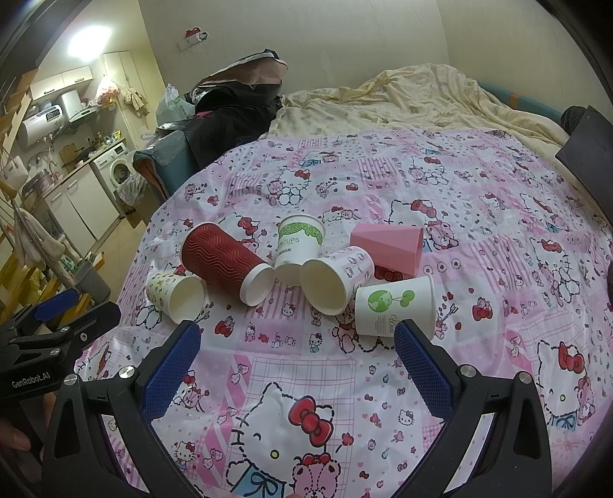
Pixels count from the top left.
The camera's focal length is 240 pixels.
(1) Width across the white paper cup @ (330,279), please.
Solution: 56 millimetres
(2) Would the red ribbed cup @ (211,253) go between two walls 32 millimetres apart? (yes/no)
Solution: no
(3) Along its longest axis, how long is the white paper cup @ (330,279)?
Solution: 89 millimetres
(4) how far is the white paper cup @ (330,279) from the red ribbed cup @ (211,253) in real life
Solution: 160 millimetres
